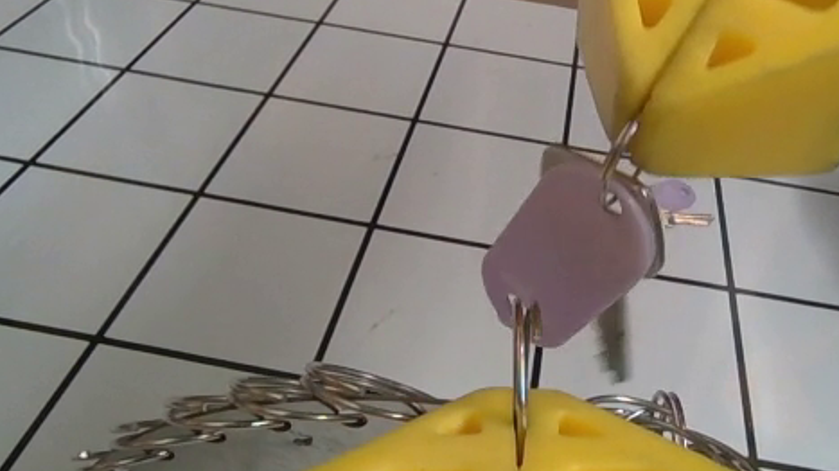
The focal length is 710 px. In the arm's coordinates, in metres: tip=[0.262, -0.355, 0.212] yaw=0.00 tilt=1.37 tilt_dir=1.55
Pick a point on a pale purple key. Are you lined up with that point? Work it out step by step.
Pale purple key: pixel (568, 254)
Where the gripper would land, going straight down: below the image
Offset right in the image ≈ 0.007 m
Offset up in the image ≈ 0.024 m
Image right, in the arm's axes = (cos(yaw), sin(yaw)) = (cos(0.00), sin(0.00)) = (1.000, 0.000)
Image up, in the arm's axes = (-sin(yaw), cos(yaw)) = (0.000, 1.000)
Move = offset right * image right + offset up * image up = 0.007 * (1.000, 0.000) + 0.024 * (0.000, 1.000) = (0.007, 0.024) m
New position = tip + move = (0.262, -0.355) + (0.007, 0.024) = (0.269, -0.331) m
Length of the move = sqrt(0.007^2 + 0.024^2) = 0.025 m
Lined up (within 0.02 m)? 0.025 >= 0.02, so no
